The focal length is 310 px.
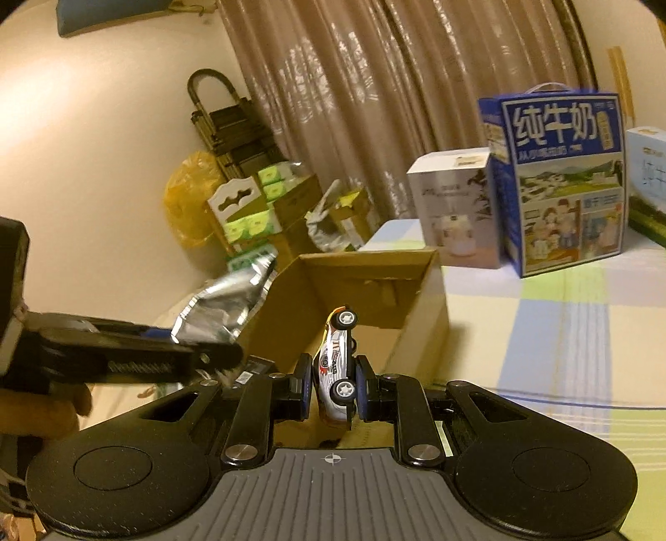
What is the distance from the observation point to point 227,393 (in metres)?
0.090

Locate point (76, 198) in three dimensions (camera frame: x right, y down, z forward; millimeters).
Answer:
(-1237, -439, 1082)

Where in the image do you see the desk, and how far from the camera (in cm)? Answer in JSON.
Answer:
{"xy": [553, 324], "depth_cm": 33.8}

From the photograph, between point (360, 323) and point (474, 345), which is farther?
point (360, 323)

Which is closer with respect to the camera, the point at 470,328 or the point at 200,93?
the point at 470,328

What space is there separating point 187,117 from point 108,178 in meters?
0.596

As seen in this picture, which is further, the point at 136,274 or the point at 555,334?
the point at 136,274

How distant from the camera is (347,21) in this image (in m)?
1.130

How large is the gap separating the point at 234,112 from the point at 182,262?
3.276 ft

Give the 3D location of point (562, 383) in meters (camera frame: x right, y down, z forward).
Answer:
(0.260, 0.107, 0.269)

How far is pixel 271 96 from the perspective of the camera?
5.490 feet

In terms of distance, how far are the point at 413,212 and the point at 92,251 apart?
172.1 centimetres

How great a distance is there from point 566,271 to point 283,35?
71.18 inches

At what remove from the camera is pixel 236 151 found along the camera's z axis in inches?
66.01

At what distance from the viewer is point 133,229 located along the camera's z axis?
134.1 cm

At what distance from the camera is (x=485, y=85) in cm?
104.6

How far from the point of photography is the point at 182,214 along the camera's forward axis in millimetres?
1394

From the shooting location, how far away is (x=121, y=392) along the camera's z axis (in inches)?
40.74

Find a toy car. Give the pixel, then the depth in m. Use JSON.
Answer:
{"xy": [336, 366], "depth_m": 0.124}
